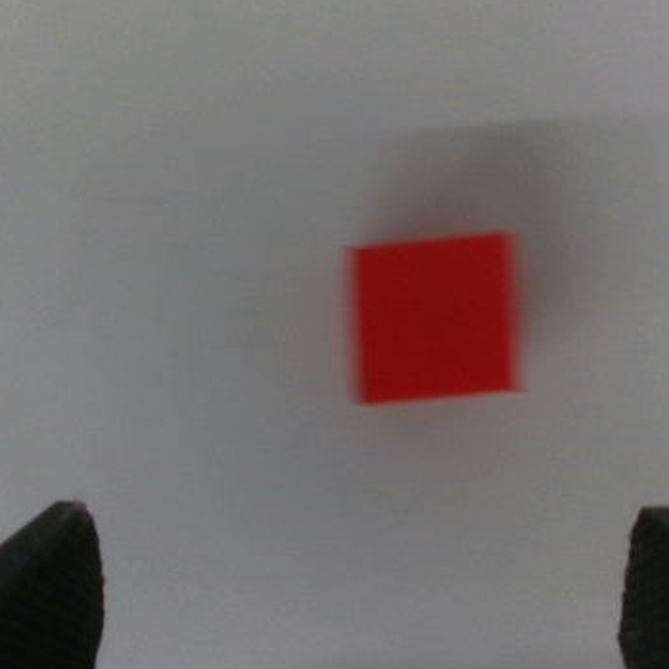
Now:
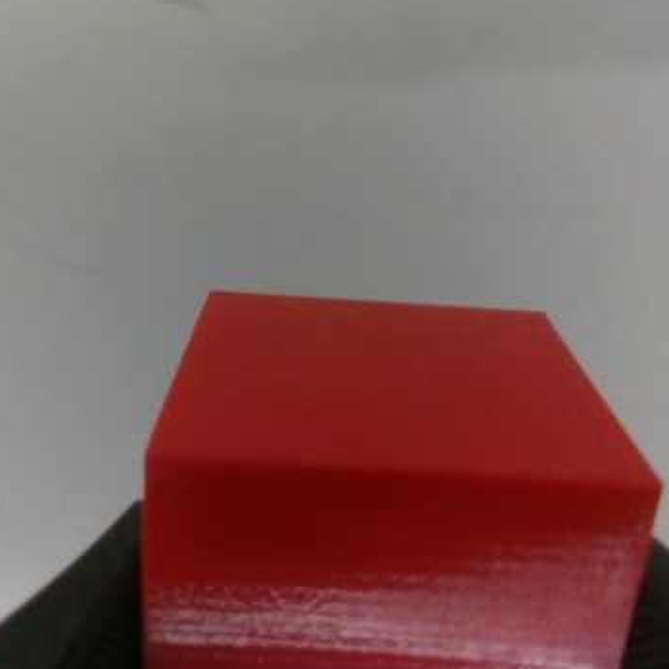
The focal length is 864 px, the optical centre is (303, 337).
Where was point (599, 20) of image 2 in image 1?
[152, 95]
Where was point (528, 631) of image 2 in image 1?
moved
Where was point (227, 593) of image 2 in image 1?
moved
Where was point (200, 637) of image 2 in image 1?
moved
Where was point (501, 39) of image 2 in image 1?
[90, 106]
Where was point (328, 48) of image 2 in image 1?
out of view
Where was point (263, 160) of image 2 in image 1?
out of view
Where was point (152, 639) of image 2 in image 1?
on the gripper
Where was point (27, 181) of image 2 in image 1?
out of view
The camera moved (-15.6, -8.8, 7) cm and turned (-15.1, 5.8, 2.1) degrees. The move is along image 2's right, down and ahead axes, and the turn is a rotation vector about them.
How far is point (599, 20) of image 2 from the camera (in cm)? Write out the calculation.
In image 1: (152, 95)
Lens distortion: small
With the camera's turn undone = (152, 95) rotated by (15.1, -5.8, -2.1) degrees = (20, -179)
Shift in x = 20 - 599 = -579 px
Pixels from centre = 20 - 303 = -283 px
Depth = (focal length * move right - pixels from centre * move ahead) / shift = (864 * (-15.6) - (-283) * 7) / (-579) = (-13478.4 - (-1981)) / (-579) = -11497.4 / (-579) = 19.9 cm
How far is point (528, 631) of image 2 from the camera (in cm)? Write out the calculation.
In image 1: it moved, so can't triangulate
Estimated depth ~ 8.9 cm
